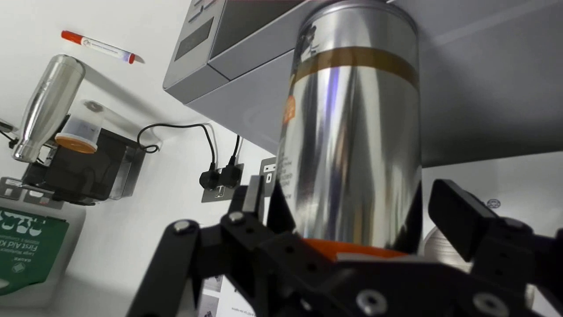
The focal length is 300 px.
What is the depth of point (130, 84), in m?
0.776
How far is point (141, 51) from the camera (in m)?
0.644
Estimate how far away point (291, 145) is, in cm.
15.0
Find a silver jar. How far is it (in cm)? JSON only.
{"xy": [356, 128], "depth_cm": 13.6}
